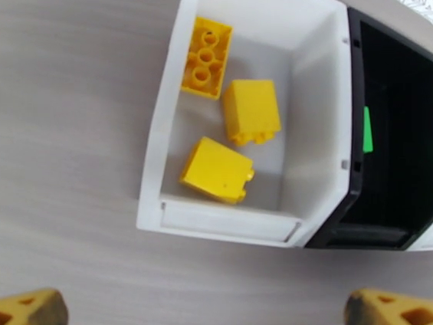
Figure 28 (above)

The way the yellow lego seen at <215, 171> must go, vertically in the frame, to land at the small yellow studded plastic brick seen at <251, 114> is up.
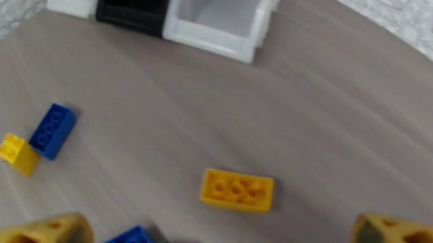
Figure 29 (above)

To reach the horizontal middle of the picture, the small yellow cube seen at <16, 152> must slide right.
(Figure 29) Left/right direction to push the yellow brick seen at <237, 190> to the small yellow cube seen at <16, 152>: left.
